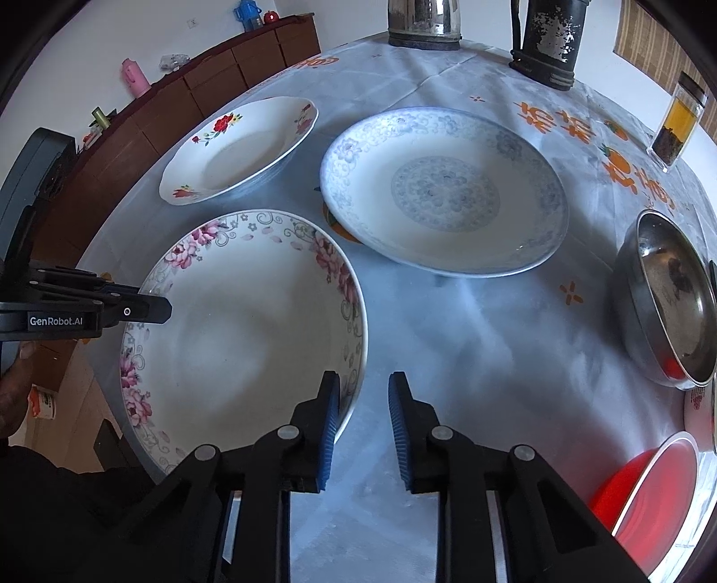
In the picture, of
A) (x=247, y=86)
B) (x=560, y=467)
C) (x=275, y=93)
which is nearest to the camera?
(x=560, y=467)

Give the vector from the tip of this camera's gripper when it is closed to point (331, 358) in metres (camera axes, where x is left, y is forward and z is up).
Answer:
(0.017, 0.015, 0.010)

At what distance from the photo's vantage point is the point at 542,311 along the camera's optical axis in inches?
5.75

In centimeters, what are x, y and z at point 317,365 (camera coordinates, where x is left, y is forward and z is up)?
(2.4, 14.6, -3.1)

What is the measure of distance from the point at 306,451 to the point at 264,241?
0.449 feet

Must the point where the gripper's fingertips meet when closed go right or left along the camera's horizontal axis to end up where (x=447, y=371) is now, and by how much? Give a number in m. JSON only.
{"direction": "right", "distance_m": 0.045}

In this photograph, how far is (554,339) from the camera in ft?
0.456

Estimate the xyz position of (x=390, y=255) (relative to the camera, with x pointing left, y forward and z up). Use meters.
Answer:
(-0.015, 0.138, 0.027)

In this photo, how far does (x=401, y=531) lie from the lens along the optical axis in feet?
0.364

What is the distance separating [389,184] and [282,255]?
9.5 centimetres

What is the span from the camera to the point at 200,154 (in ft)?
0.779

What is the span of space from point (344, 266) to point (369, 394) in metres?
0.068

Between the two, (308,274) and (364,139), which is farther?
(364,139)

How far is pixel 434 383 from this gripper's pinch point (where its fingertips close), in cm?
3.9

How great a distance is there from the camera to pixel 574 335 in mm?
137

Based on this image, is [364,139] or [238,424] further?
[364,139]

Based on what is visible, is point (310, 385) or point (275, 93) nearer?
point (310, 385)

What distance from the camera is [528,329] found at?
0.143m

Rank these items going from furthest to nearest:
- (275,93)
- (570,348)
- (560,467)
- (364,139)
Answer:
(275,93), (364,139), (570,348), (560,467)

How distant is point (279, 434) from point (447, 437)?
4.9 cm

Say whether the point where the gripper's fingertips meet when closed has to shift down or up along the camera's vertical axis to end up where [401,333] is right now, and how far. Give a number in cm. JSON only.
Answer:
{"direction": "up", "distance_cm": 2.3}

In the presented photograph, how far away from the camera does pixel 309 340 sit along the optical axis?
152mm

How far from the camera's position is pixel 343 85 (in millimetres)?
286

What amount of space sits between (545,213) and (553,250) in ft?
0.154

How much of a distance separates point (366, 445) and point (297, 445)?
70 millimetres

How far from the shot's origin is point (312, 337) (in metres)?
0.152

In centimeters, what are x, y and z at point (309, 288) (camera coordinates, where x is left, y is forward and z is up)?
(3.0, 15.8, 1.2)
